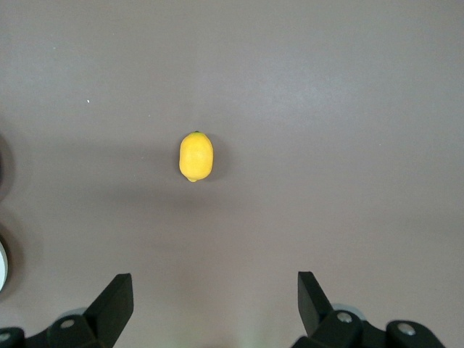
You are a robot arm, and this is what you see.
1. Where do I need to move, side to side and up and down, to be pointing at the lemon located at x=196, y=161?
5.3 centimetres to the left, 4.5 centimetres up
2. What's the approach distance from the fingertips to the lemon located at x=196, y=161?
34.4 centimetres
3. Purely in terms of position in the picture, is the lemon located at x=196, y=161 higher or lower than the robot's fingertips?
higher
